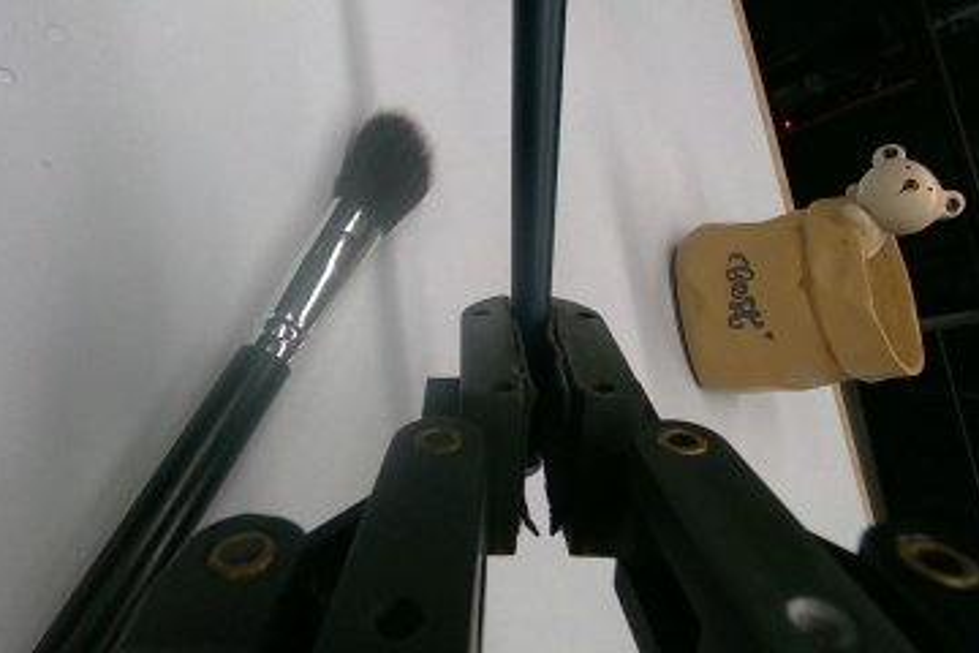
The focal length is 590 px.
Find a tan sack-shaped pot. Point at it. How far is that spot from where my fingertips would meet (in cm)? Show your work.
Where the fingertips would meet: at (521, 371), depth: about 11.2 cm
Tan sack-shaped pot: at (795, 306), depth: about 22.8 cm
Forward = object depth - fingertip depth = 22.8 - 11.2 = 11.6 cm
Right of the fingertips: about 11.6 cm
Down from the fingertips: about -1.7 cm
Distance = sqrt(forward^2 + right^2 + down^2) = sqrt(11.6^2 + 11.6^2 + (-1.7)^2) = 16.5 cm
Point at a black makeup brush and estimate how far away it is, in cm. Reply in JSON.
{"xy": [384, 172], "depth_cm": 15.5}
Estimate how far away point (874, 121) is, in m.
1.649
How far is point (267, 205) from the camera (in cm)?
14.4
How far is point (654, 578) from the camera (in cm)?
7.0
